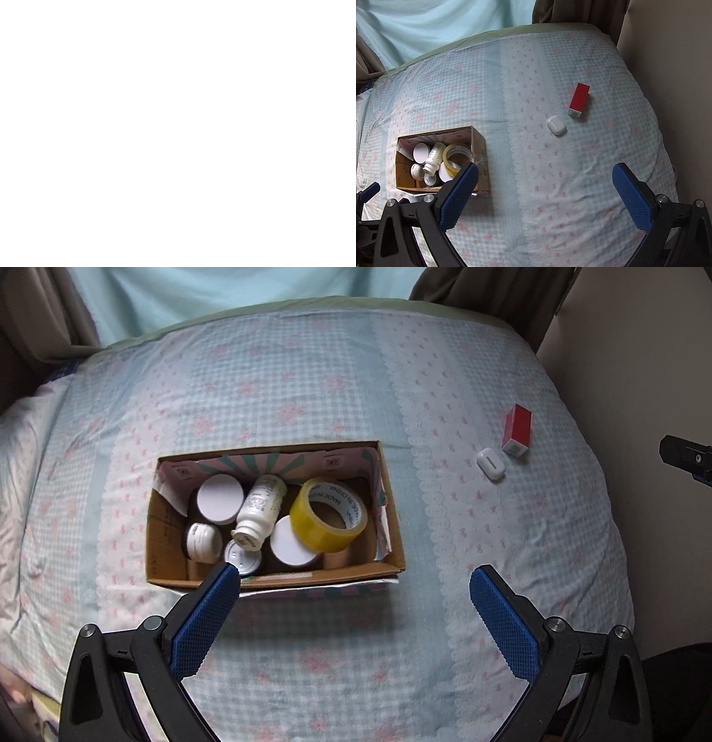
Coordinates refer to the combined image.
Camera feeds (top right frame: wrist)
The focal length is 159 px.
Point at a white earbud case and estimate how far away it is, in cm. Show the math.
Pixel: (556, 124)
Edge pixels: (550, 117), (562, 133)
Size in pixels = √((562 − 550)² + (133 − 117)²) = 20 px
Real size ≈ 6.1 cm
Distance = focal length × real size ÷ size in pixels = 159 × 6.1 ÷ 20 = 48.5 cm
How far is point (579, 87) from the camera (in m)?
0.50
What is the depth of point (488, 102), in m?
0.52
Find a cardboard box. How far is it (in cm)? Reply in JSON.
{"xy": [480, 146], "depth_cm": 41.2}
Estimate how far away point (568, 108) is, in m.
0.52
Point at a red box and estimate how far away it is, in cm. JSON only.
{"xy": [579, 99], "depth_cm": 48.2}
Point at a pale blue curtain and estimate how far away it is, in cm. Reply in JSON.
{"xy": [440, 2], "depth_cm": 57.9}
